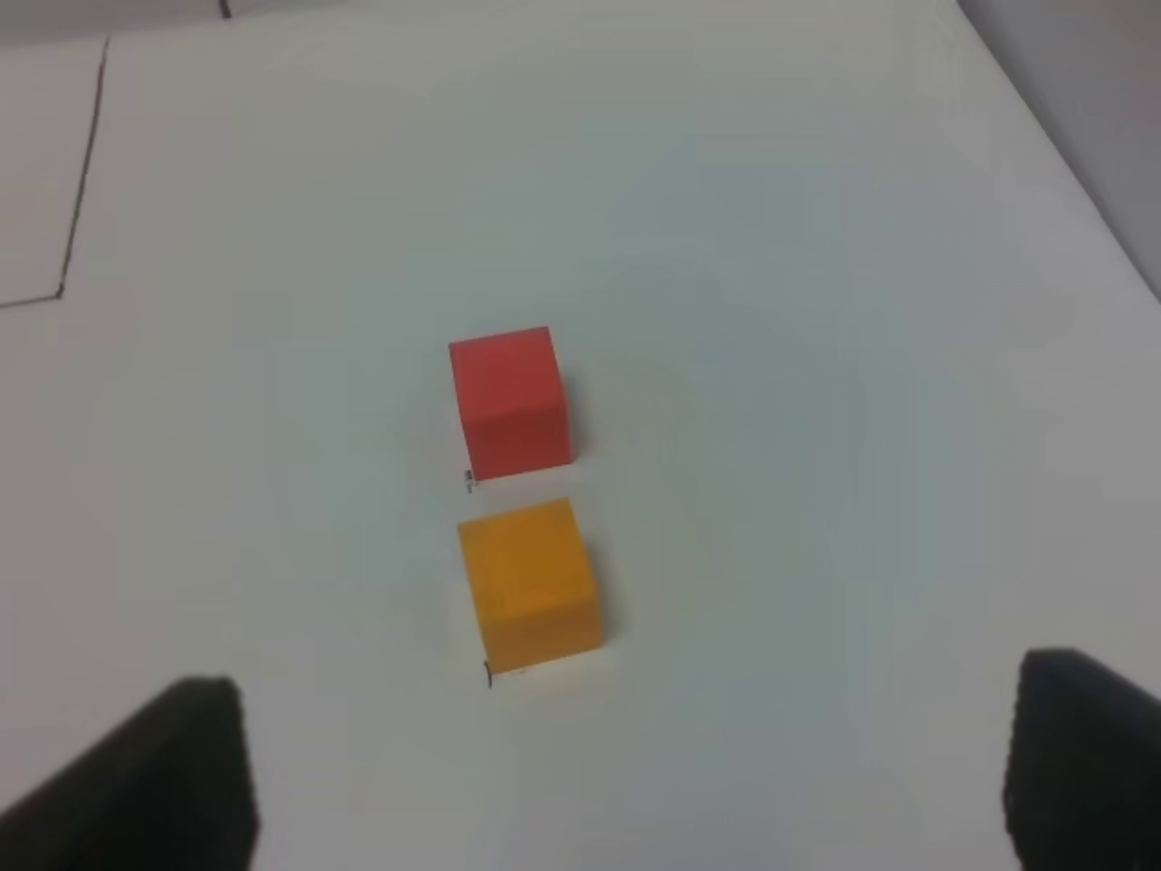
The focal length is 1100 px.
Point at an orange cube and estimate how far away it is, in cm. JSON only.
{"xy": [530, 576], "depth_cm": 37.4}
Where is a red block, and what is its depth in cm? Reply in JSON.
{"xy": [510, 389], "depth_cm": 42.1}
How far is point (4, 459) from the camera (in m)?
0.470
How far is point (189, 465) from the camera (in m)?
0.464
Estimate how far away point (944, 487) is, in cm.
44.3
